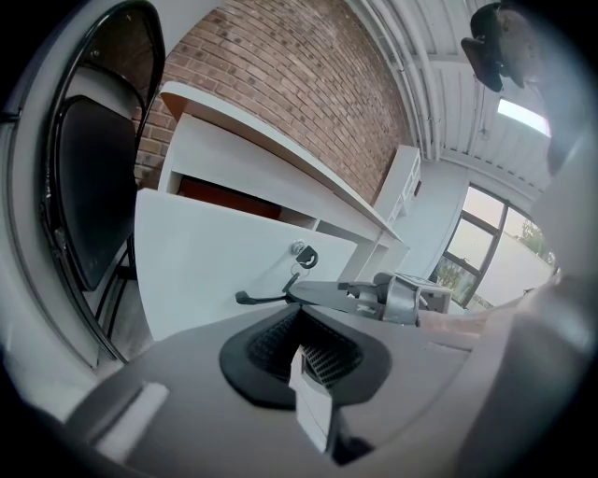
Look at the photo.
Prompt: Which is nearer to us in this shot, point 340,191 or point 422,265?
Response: point 340,191

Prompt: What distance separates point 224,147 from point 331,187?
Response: 8.7 inches

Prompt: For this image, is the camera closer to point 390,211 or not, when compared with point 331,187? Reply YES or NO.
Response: NO

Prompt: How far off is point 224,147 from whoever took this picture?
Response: 6.7 inches

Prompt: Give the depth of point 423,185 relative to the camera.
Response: 85.0 inches

